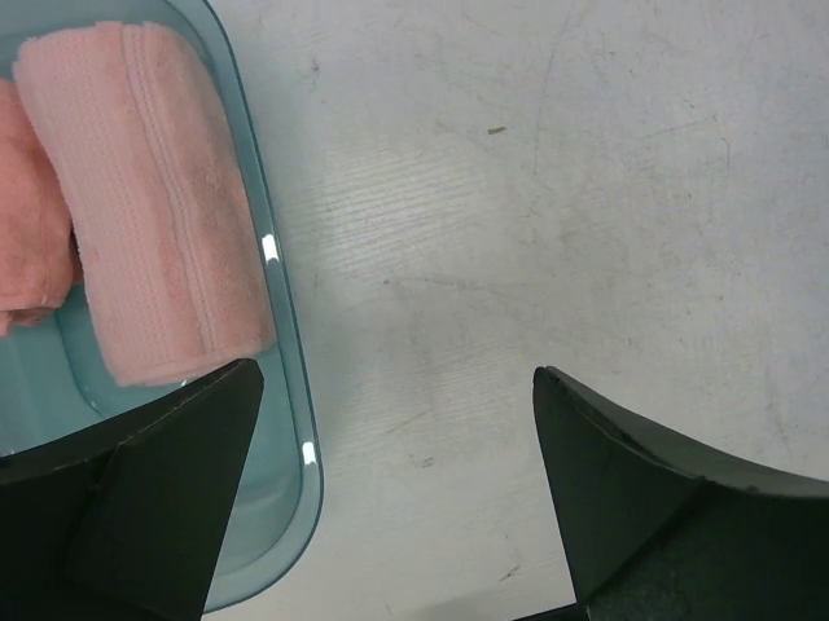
Question: Range to the towel seen at <122, 102>?
Answer: 25.1 centimetres

Question: Which direction and how far sideways to align the fingertips with the towel seen at <122, 102>?
Answer: 14.2 centimetres to the left

